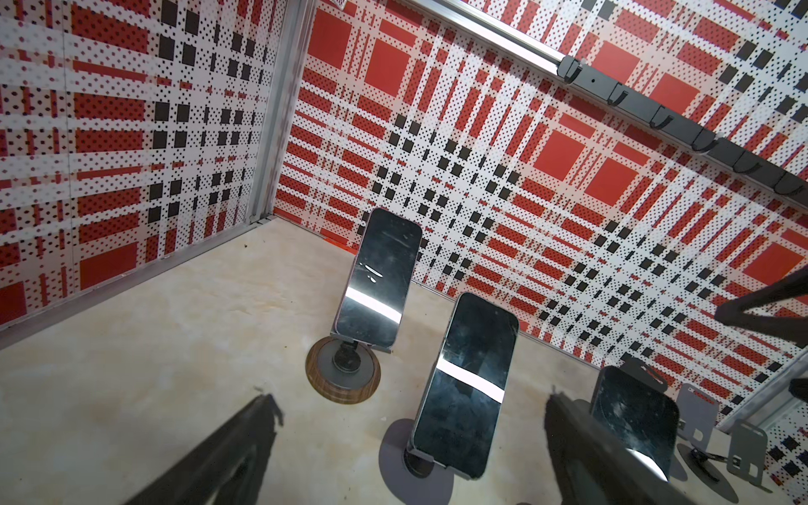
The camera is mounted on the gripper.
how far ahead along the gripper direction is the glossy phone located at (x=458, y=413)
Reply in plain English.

0.109m more.

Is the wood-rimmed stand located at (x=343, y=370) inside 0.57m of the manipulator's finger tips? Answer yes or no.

yes

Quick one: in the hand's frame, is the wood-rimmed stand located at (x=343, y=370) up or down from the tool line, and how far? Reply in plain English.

Shift 0.187m down.

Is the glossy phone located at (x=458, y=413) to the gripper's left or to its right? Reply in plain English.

Right, no doubt.

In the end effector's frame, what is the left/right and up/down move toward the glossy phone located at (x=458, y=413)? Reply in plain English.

It's 0.048m right and 0.156m down.

